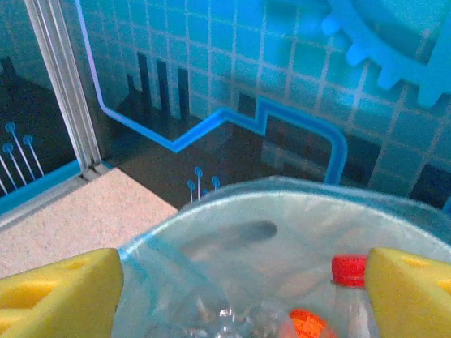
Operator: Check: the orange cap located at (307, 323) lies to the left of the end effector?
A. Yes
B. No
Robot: B.
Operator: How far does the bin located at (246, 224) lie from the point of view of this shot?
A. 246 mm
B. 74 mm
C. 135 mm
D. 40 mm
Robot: A.
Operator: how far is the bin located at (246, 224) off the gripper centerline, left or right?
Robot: right: 4 mm
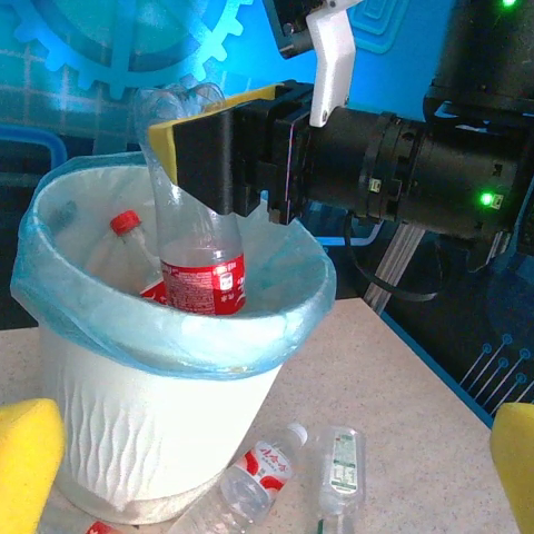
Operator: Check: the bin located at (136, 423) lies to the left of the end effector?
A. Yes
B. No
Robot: A.
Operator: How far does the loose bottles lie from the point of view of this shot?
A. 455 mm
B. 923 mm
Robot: A.
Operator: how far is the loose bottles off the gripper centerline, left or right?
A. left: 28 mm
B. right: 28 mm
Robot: A.
